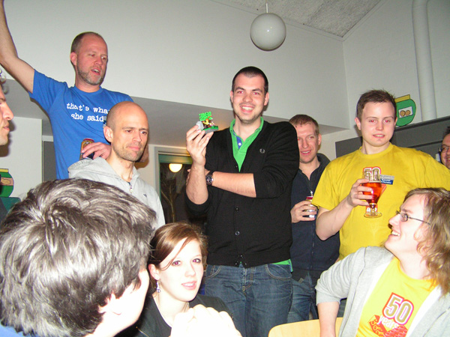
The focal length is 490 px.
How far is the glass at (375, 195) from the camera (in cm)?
185.0
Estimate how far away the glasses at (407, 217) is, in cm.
165.0
